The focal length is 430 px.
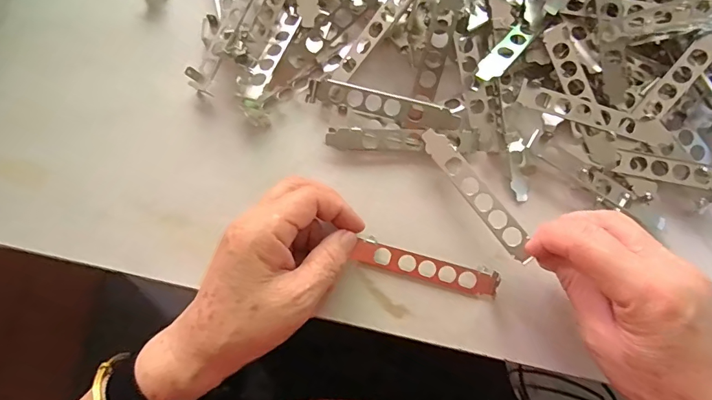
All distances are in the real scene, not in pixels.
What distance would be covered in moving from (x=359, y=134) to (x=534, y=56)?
16.5 centimetres

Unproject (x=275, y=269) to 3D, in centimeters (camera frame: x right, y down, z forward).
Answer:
(-4.9, 4.3, 27.4)

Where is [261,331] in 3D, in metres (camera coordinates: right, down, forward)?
(-0.055, 0.078, 0.265)

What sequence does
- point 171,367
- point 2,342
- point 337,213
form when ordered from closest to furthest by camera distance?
1. point 171,367
2. point 337,213
3. point 2,342

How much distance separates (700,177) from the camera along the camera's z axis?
31.3cm

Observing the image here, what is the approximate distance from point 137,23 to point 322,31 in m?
0.160

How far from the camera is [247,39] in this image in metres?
0.355

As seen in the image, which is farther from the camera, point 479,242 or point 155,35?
point 155,35

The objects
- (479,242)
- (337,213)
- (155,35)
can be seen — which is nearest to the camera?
(337,213)

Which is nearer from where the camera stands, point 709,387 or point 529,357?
point 709,387

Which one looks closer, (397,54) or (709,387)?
(709,387)

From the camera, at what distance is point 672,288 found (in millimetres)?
208

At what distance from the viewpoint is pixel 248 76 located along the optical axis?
348mm

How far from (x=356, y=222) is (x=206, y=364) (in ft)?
0.421

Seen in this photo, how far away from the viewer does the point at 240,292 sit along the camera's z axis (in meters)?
0.263

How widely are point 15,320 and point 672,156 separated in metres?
0.918

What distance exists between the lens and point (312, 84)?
346mm

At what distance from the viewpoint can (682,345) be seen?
8.19 inches

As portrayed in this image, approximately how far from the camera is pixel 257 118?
355 millimetres

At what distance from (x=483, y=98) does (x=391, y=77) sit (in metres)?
0.078

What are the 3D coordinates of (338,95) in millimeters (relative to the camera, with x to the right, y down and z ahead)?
(-13, -85, 350)

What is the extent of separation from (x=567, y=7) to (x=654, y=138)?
0.399ft

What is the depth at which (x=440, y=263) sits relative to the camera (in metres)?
0.322
